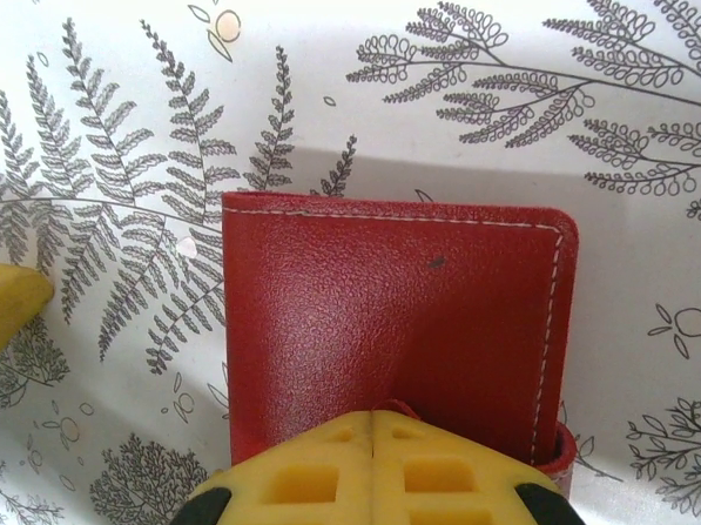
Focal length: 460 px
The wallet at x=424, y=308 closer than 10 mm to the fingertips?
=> No.
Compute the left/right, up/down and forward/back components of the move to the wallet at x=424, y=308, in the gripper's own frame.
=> Right 10 mm, up 26 mm, forward 6 mm.
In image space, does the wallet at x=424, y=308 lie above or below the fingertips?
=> Above.
